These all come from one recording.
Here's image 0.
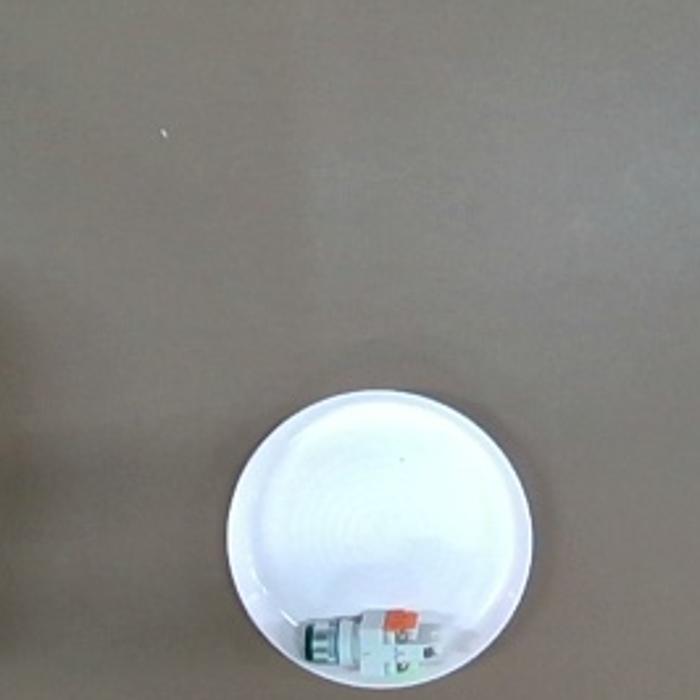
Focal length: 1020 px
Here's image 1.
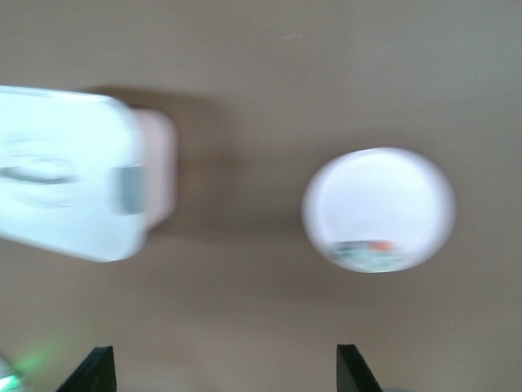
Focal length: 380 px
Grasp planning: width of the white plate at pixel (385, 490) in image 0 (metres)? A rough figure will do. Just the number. 0.18
